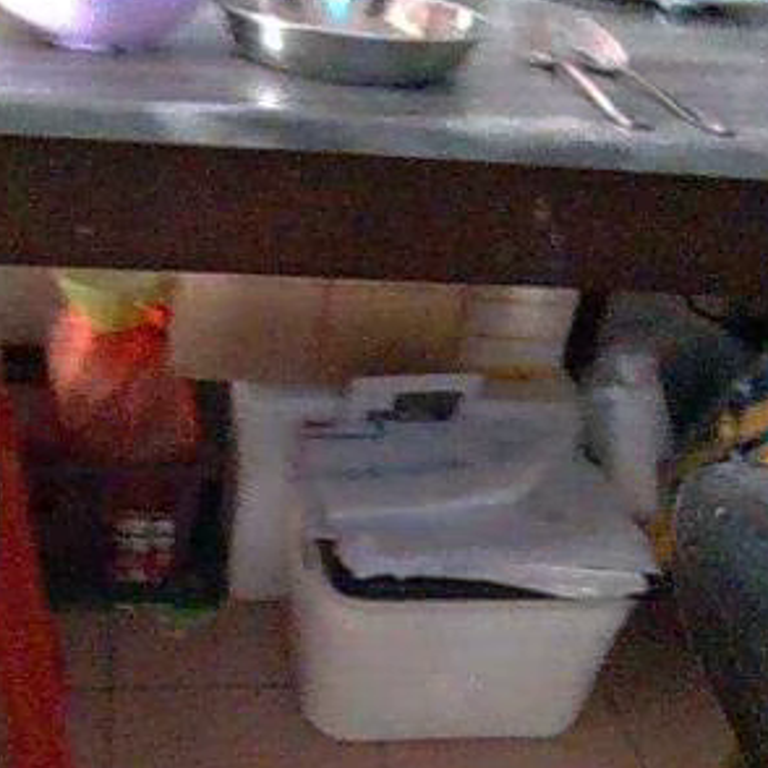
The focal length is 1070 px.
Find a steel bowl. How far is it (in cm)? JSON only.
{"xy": [348, 43], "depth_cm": 53.7}
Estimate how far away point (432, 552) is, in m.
0.974
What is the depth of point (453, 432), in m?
1.113
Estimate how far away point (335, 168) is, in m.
0.536
